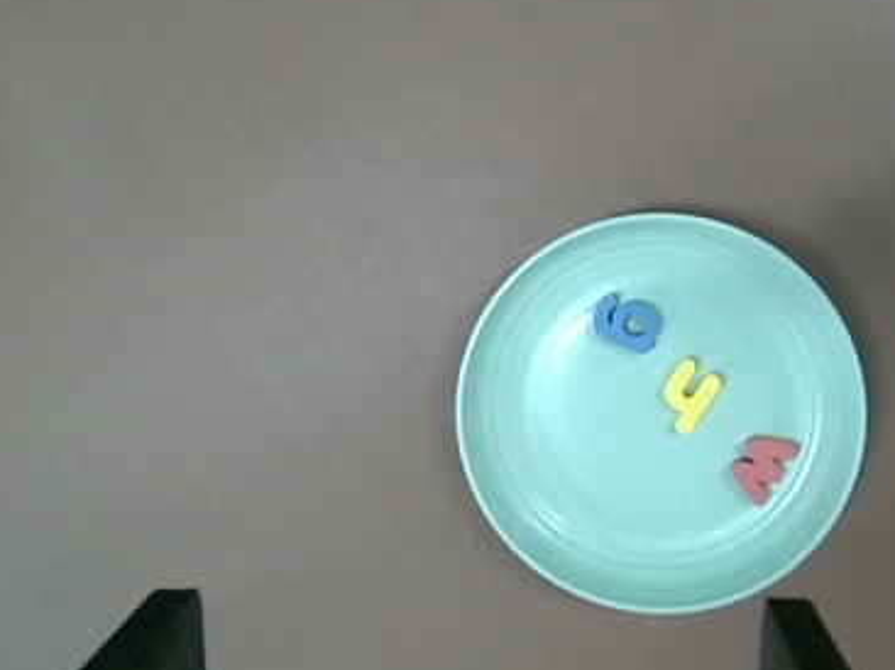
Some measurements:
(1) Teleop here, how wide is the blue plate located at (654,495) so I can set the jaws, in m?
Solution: ~0.198 metres
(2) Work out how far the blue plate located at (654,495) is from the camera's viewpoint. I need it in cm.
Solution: ~48.5 centimetres
